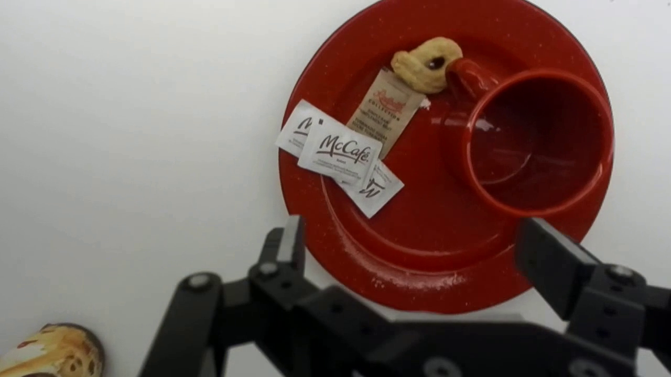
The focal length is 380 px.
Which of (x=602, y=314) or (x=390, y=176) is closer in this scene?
(x=602, y=314)

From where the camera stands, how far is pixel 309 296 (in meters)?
0.097

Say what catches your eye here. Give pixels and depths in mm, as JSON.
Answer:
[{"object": "cup", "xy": [540, 142], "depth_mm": 307}, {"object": "red plate", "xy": [441, 214], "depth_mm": 329}]

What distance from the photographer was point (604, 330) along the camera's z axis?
8.9 centimetres

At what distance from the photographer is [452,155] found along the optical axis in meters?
0.281

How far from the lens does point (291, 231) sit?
139mm

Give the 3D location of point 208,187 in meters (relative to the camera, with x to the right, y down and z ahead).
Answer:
(-0.112, -0.002, 0.337)

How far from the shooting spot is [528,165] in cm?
31.5

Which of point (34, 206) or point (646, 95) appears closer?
point (646, 95)

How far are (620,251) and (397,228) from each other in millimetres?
189

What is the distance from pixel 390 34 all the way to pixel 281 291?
0.813ft

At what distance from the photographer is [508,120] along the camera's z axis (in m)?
0.315

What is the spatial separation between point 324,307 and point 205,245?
11.04 inches

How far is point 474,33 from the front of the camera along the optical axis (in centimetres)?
29.5

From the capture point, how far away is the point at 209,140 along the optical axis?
1.080ft

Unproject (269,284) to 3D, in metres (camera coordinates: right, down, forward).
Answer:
(-0.019, 0.027, 0.108)

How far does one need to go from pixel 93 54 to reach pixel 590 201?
0.420 metres

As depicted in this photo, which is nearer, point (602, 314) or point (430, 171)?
point (602, 314)
